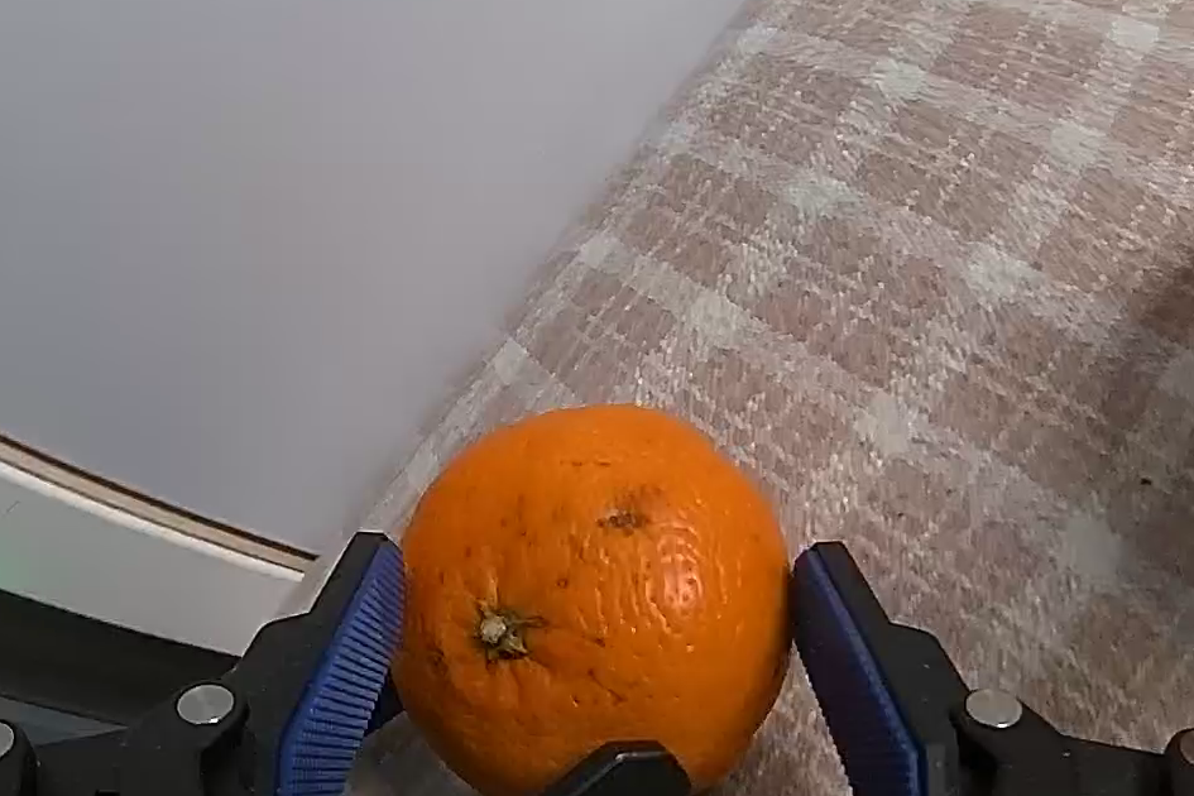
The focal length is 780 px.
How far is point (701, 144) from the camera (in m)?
0.20
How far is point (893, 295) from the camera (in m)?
0.15
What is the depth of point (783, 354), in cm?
16.4
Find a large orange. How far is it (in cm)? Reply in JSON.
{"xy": [595, 569], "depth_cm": 10.4}
